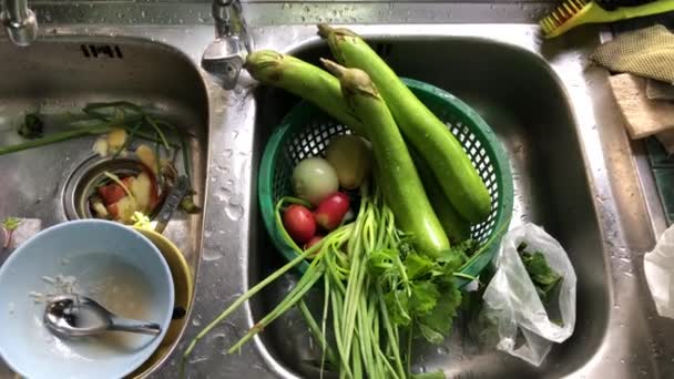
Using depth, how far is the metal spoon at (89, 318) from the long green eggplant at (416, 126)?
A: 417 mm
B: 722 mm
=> A: 417 mm
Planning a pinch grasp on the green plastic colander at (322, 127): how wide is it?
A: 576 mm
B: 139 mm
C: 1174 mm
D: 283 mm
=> D: 283 mm
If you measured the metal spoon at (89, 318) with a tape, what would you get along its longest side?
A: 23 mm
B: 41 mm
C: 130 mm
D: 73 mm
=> C: 130 mm
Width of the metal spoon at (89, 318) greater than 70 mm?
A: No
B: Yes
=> A: No
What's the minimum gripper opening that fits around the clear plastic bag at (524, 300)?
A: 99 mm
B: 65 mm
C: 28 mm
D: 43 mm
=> A: 99 mm
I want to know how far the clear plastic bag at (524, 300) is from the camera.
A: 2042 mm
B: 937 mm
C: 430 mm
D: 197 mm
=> B: 937 mm
